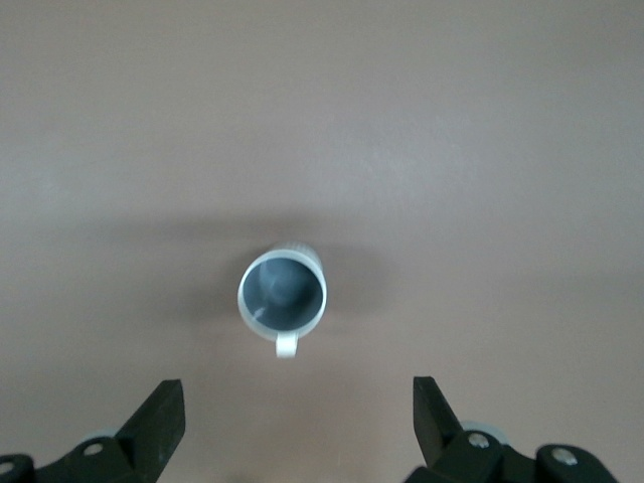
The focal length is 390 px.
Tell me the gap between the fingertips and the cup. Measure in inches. 11.4
